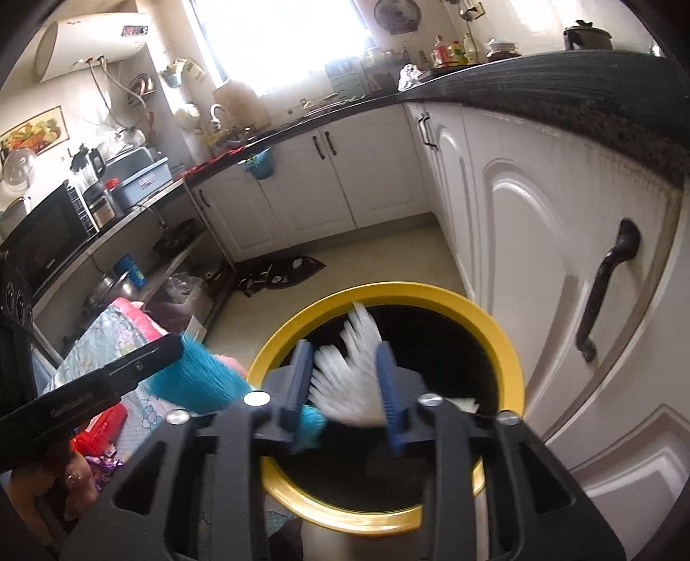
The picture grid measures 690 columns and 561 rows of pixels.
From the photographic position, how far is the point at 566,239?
166 mm

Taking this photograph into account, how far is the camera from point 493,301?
0.476 metres

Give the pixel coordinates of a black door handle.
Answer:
(603, 281)

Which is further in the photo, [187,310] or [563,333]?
[187,310]

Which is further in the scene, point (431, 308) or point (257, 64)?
point (257, 64)

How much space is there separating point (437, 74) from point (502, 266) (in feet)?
1.948

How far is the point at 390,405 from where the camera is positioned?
3.17 inches

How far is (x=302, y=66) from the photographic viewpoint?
1.340 m

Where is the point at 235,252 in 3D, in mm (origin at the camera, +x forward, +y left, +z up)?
(1619, 702, 203)

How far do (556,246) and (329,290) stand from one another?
112.1 centimetres

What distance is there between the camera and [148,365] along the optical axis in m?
0.120

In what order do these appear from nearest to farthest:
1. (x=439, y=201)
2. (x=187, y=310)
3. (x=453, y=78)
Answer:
(x=453, y=78)
(x=439, y=201)
(x=187, y=310)

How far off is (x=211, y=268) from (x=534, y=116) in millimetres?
1652

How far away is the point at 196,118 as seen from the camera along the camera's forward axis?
1392 millimetres

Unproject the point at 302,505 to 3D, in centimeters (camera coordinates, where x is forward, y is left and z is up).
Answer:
(14.8, 3.1, -17.0)

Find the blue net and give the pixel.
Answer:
(194, 379)

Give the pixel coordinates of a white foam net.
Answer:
[349,379]

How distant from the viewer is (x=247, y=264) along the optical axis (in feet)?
5.464

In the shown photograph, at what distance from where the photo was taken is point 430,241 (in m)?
1.281

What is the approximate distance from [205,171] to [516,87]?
1546mm
